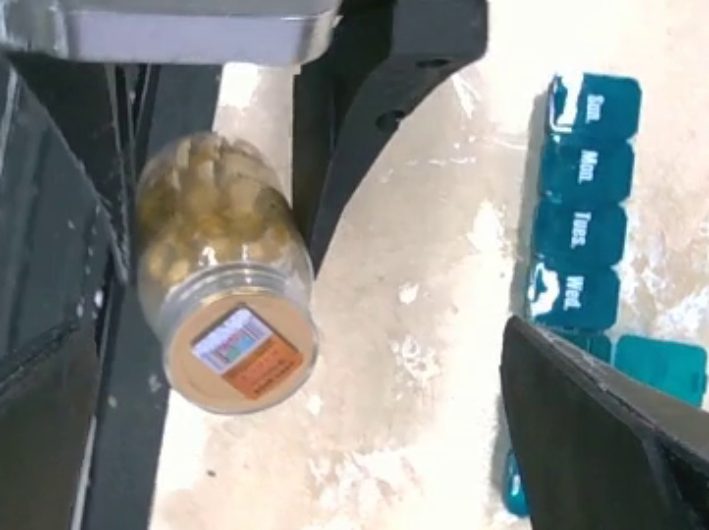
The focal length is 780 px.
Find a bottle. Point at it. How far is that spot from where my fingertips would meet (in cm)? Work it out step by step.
Where the fingertips would meet: pixel (296, 336), depth ≈ 14.9 cm
Bottle: pixel (224, 275), depth ≈ 19.5 cm
Ahead = object depth - fingertip depth = 19.5 - 14.9 = 4.6 cm
Right of the fingertips ≈ -1.9 cm
Down from the fingertips ≈ -1.0 cm
Distance = √(ahead² + right² + down²) = √(4.6² + (-1.9)² + (-1.0)²) = 5.1 cm
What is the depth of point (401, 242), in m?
0.374
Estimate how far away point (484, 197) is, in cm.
37.2
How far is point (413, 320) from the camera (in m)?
0.372
